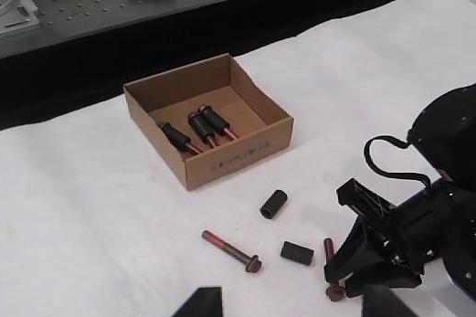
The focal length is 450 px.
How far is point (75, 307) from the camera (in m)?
0.434
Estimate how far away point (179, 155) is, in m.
0.496
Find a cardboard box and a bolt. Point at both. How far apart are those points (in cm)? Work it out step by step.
Cardboard box: pixel (165, 96), depth ≈ 60.1 cm
Bolt: pixel (253, 264), depth ≈ 47.1 cm
Gap in the image plane ≈ 24.1 cm
Depth gap = 60.1 − 47.1 = 13.0 cm
Straight-line distance = √(gap in the image plane² + depth gap²) = √(24.1² + 13.0²) = 27.4 cm
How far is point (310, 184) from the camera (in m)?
0.567
